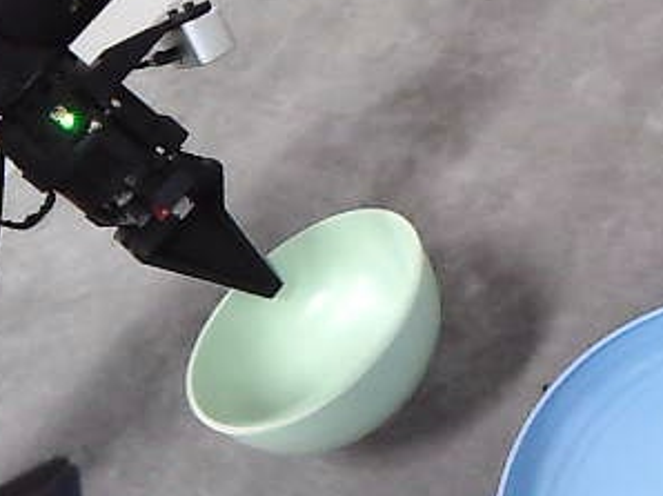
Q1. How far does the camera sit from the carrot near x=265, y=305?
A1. no carrot in this image

Q2. If I'm looking through this camera, how far away is the bowl near x=321, y=341?
A2. about 53.7 centimeters

